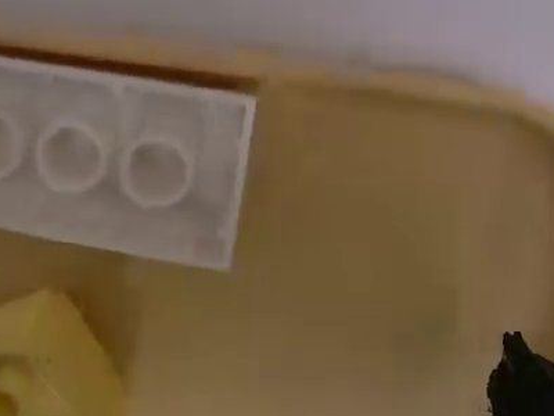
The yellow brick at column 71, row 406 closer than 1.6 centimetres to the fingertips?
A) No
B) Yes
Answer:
A)
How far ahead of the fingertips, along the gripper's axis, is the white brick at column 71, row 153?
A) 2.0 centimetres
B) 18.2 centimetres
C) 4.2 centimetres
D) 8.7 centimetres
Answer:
A)
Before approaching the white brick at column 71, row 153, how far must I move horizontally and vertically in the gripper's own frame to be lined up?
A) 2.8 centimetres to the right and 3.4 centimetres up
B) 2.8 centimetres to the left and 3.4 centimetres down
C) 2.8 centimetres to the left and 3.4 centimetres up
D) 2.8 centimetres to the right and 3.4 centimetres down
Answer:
C)
